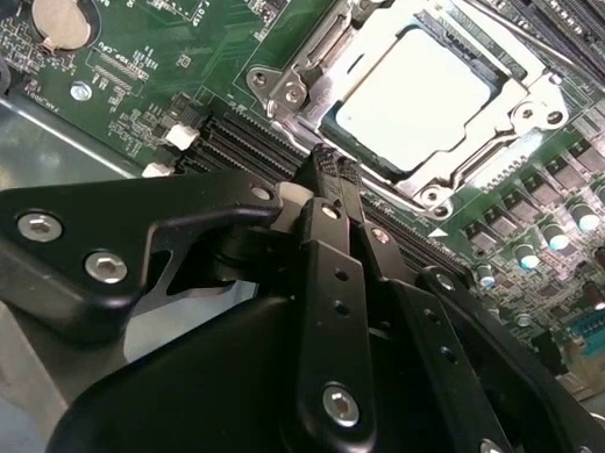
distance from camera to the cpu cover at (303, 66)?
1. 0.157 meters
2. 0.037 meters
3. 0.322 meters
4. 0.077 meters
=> 1
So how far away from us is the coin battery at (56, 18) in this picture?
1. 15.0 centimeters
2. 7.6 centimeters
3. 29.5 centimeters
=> 1
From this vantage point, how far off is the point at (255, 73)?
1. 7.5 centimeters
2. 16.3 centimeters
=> 2
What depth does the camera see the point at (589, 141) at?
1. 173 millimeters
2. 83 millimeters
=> 1
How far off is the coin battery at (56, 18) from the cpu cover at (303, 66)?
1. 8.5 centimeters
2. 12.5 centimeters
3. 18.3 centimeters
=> 1
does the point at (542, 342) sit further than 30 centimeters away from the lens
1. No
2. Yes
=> 1
